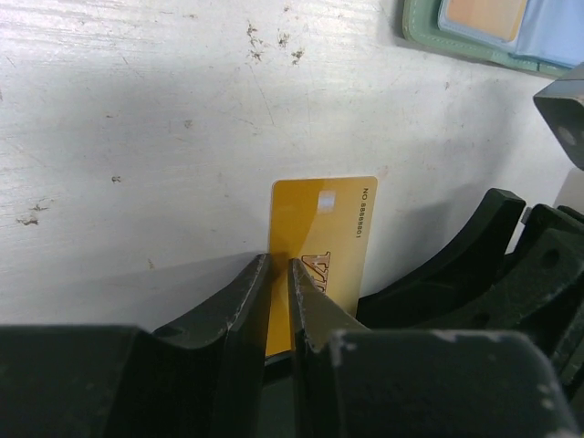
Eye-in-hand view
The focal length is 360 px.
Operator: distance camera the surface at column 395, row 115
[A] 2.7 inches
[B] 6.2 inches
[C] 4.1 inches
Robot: [B]
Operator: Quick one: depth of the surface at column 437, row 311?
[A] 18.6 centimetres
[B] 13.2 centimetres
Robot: [A]
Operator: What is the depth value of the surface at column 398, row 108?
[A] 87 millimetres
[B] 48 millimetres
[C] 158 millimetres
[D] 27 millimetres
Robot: [C]
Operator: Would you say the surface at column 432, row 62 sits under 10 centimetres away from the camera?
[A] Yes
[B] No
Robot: [B]
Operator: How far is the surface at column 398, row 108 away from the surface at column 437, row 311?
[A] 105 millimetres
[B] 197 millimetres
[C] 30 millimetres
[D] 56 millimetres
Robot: [A]
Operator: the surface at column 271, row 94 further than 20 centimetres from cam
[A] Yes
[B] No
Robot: [B]
